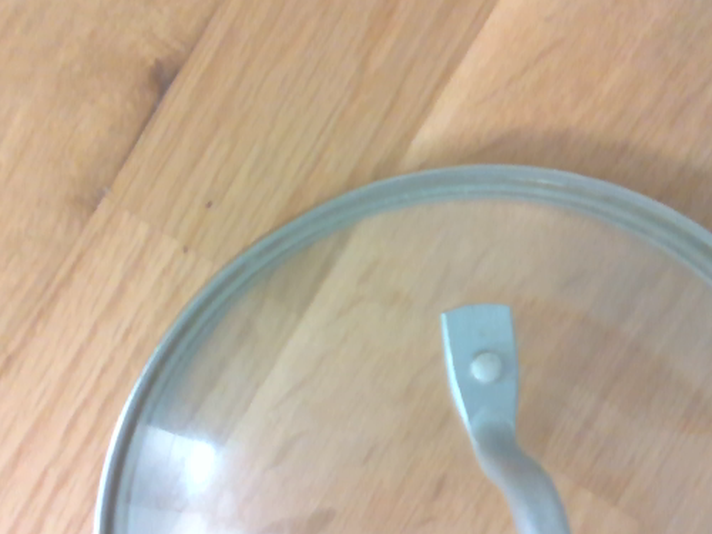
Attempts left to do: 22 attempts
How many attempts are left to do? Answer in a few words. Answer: 22 attempts
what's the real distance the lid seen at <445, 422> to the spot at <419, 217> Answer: 4.5 cm
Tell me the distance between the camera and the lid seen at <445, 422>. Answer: 18.9 cm
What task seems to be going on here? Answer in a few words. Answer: Possibly handling a glass lid
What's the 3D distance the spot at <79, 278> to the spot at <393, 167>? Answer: 7.3 cm
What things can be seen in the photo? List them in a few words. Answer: Glass lid with metal handle, wooden surface
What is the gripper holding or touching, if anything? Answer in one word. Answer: Nothing
